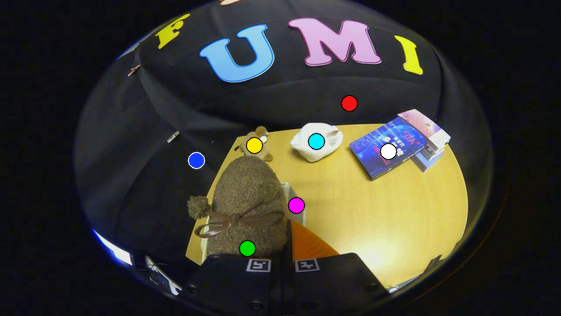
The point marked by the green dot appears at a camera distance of 8.9 cm.
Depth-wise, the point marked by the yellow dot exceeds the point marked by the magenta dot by 27.3 cm.
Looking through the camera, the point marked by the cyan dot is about 46.2 cm away.
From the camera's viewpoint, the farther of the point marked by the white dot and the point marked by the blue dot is the point marked by the blue dot.
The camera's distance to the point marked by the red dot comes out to 58.5 cm.
